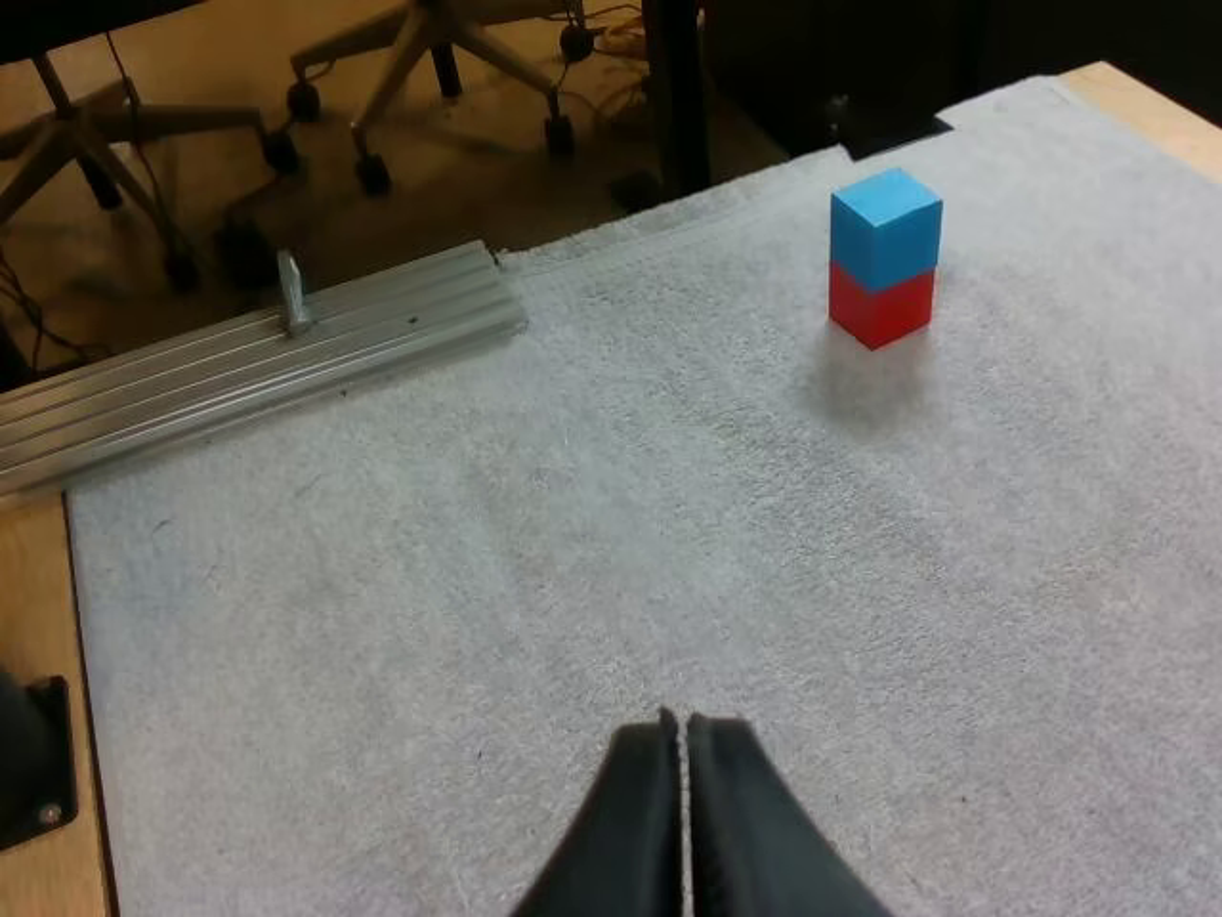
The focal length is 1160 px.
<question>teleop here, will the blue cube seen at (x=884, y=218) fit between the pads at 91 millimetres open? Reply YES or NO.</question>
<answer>YES</answer>
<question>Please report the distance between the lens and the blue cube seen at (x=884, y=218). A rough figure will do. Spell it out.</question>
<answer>five hundred fifty millimetres</answer>
